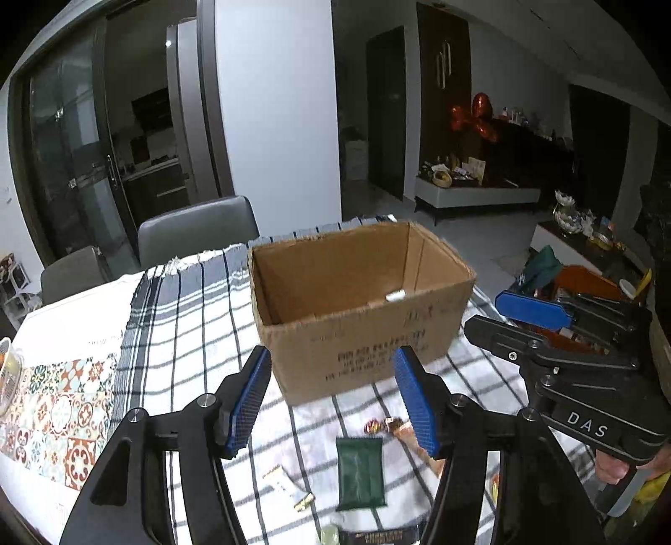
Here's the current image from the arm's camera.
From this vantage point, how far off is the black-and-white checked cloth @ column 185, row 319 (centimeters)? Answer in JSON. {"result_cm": 42.9}
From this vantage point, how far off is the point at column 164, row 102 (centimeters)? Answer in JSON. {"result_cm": 210.5}
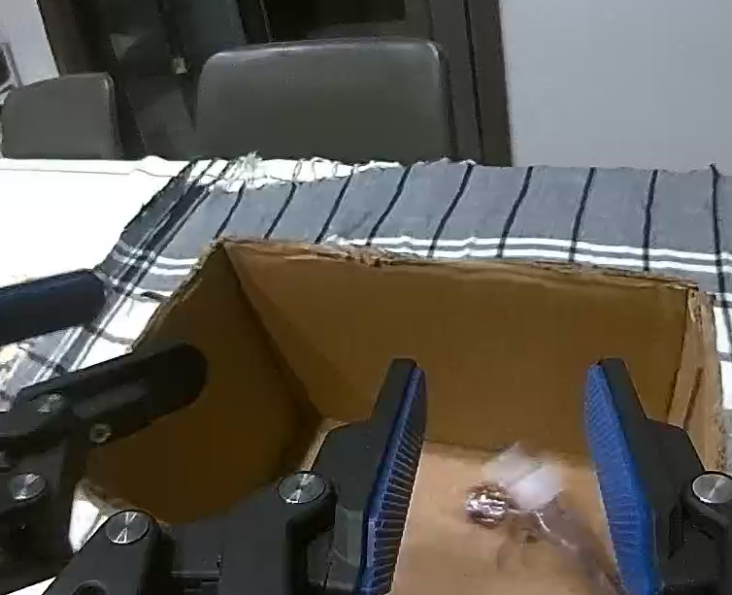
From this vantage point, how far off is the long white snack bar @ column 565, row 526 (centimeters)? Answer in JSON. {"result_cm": 29.0}
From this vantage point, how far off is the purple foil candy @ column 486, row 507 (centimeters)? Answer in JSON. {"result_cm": 30.4}
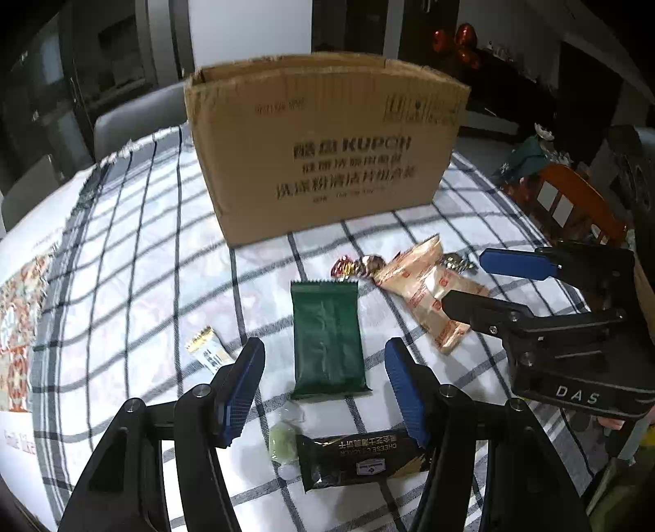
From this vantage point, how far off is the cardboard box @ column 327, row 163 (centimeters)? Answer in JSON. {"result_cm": 18.2}
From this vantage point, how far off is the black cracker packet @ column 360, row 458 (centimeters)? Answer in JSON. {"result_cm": 12.6}
